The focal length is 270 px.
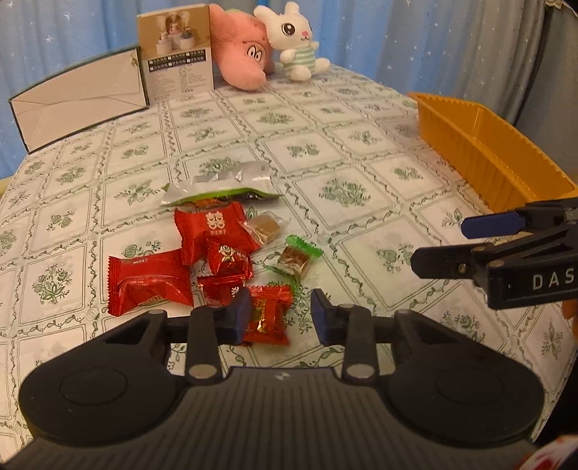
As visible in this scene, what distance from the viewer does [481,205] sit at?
10.61 inches

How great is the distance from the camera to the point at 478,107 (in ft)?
1.223

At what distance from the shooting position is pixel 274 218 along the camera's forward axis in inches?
8.91

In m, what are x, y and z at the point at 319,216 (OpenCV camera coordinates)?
(0.034, -0.012, 0.245)

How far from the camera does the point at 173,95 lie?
442 millimetres

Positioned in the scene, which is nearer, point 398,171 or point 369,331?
point 369,331

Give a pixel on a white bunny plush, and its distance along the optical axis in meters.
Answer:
(294, 39), 0.441 meters

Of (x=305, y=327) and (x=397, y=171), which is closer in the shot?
(x=305, y=327)

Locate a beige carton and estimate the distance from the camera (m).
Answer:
(177, 68), 0.410 m

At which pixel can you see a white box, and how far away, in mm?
(79, 103), 338 mm

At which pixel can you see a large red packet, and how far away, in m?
(150,280), 0.161 m

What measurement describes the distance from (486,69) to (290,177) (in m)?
1.129

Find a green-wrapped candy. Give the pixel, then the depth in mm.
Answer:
(296,257), 196 mm

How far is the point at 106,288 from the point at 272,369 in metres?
0.184

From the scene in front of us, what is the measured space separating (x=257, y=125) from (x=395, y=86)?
734mm

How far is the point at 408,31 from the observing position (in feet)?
2.126

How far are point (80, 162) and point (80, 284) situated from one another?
8.63 inches

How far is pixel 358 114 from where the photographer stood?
401 millimetres

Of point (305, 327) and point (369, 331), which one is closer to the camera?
point (369, 331)

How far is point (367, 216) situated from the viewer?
247 millimetres

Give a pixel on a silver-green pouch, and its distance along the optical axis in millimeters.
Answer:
[220,184], 238 millimeters

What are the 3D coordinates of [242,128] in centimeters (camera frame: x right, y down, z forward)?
(-5.4, -13.6, 34.7)

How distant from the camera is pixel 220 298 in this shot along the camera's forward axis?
6.99 inches
